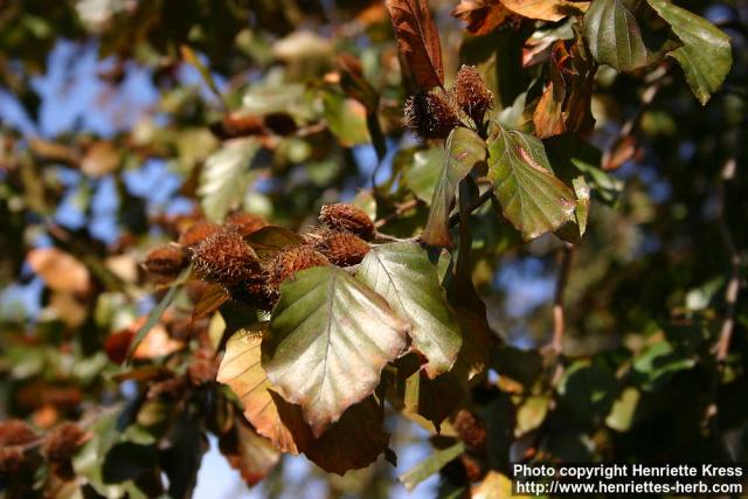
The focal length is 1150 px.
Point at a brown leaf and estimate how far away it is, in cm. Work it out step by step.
Pixel: (261, 393)
Opposite edges: (230, 339), (296, 452)
Size in pixels = sqrt((296 - 230)^2 + (452 - 339)^2) = 131 px
Real size ≈ 4.8 cm
Depth = focal length * real size / size in pixels = 1150 * 4.8 / 131 = 42.1 cm
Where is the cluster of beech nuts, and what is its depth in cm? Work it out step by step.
Pixel: (251, 269)
Opposite edges: (146, 269), (373, 236)
Size in pixels = sqrt((373 - 146)^2 + (269 - 236)^2) = 229 px
Real size ≈ 8.3 cm
Depth = focal length * real size / size in pixels = 1150 * 8.3 / 229 = 41.7 cm
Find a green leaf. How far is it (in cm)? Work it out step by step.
Pixel: (330, 342)
Opposite edges: (314, 435), (347, 272)
Size in pixels = sqrt((347 - 314)^2 + (435 - 272)^2) = 166 px
Real size ≈ 5.5 cm
Depth = focal length * real size / size in pixels = 1150 * 5.5 / 166 = 38.1 cm
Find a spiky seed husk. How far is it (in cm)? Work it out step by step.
Pixel: (224, 258)
Opposite edges: (192, 257), (258, 262)
Size in pixels = sqrt((258 - 192)^2 + (262 - 257)^2) = 66 px
Real size ≈ 2.4 cm
Depth = focal length * real size / size in pixels = 1150 * 2.4 / 66 = 41.8 cm
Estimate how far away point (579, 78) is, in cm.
42.8
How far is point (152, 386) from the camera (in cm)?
55.4
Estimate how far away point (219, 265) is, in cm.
40.8
